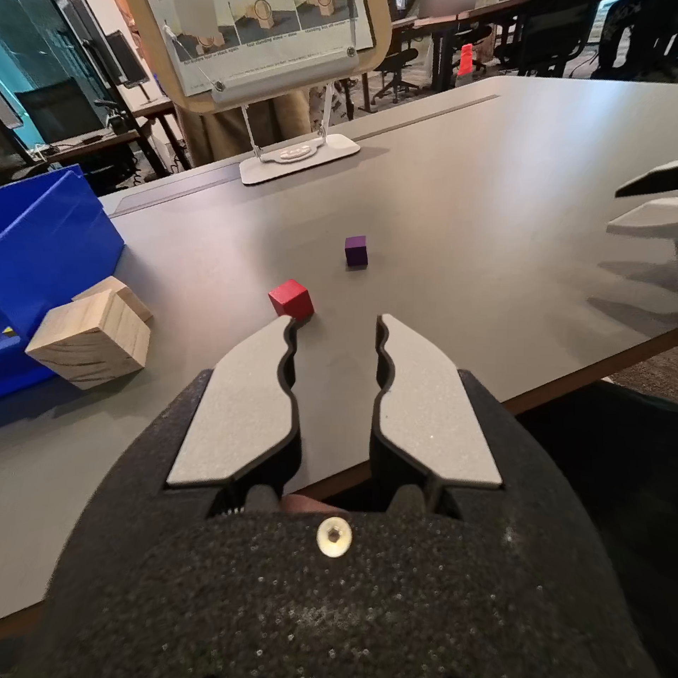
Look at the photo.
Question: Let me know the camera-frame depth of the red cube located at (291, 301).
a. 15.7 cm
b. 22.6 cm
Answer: b

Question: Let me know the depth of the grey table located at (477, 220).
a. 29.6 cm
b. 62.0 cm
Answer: a

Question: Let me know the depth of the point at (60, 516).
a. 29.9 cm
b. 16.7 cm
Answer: b

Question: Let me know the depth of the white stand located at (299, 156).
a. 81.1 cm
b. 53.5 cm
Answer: b

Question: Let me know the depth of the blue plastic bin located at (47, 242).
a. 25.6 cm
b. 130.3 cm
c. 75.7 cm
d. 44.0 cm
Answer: a

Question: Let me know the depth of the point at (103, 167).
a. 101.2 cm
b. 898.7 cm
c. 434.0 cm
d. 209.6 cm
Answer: d

